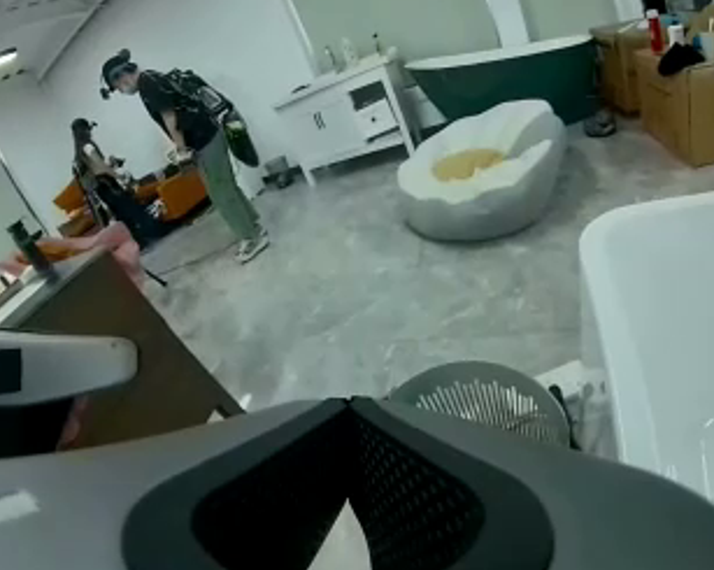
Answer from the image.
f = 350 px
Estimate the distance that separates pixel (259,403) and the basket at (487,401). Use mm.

about 811 mm

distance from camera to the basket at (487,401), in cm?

about 71.6 cm

